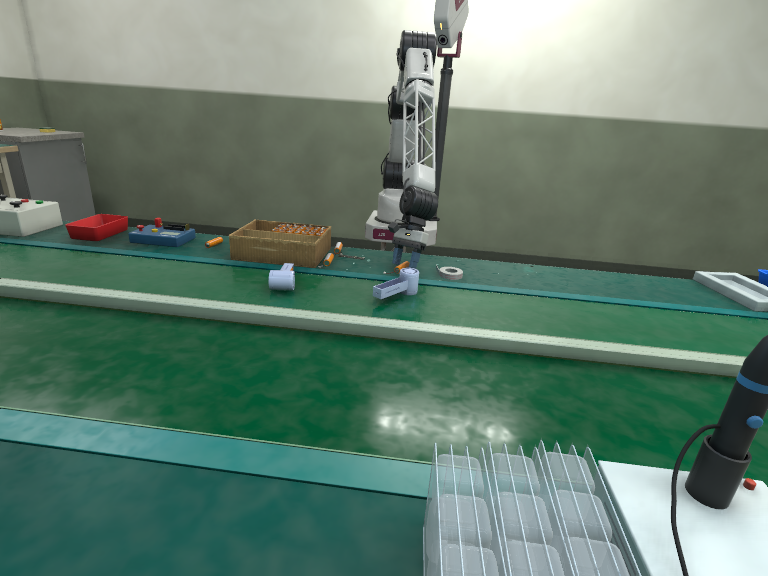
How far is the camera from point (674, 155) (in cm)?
350.5

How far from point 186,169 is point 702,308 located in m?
3.990

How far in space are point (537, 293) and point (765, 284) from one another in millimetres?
800

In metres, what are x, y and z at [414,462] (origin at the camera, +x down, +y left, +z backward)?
(0.250, -0.044, -0.634)

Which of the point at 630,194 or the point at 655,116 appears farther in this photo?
the point at 630,194

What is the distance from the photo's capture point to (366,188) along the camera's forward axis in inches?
152.35

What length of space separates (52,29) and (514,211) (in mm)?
4147

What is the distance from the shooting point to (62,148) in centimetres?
347.8

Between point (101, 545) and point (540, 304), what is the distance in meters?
1.061

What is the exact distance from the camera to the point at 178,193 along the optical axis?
4.077m

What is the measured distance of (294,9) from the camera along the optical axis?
342.0 centimetres

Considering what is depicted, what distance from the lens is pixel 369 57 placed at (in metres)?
3.486

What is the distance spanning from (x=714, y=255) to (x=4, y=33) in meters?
6.067

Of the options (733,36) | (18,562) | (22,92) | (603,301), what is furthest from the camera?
(22,92)

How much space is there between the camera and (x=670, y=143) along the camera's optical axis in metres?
3.477

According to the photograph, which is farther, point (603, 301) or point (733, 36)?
point (733, 36)

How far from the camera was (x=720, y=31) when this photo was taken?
317.5 centimetres

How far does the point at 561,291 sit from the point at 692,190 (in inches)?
122.87

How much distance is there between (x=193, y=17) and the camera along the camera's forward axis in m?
3.518

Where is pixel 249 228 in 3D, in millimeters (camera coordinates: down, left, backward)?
(-201, 454, -1492)

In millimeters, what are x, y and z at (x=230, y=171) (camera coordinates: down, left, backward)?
(-1039, 1369, -3947)

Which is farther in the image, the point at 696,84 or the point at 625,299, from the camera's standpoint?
the point at 696,84

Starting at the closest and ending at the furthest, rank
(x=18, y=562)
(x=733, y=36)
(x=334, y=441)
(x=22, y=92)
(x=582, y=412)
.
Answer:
(x=18, y=562), (x=334, y=441), (x=582, y=412), (x=733, y=36), (x=22, y=92)
